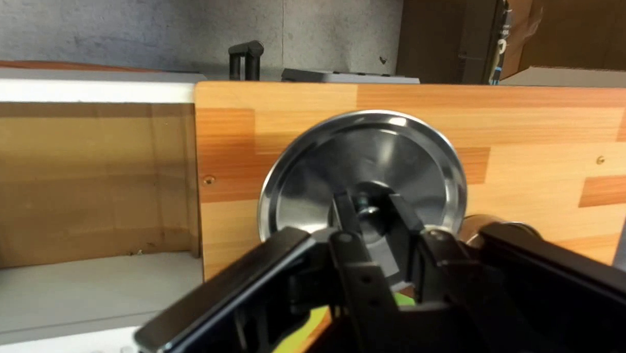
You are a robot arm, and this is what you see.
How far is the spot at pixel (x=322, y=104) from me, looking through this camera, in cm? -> It's 25.5 centimetres away.
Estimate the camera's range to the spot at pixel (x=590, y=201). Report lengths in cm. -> The spot at pixel (x=590, y=201) sits about 36.1 centimetres away.
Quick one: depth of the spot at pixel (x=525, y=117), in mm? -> The spot at pixel (x=525, y=117) sits about 307 millimetres away.
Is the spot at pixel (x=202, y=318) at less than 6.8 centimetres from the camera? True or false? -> False
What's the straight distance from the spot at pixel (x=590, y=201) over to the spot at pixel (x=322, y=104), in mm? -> Just about 288 millimetres.
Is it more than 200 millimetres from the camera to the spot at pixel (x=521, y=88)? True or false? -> True
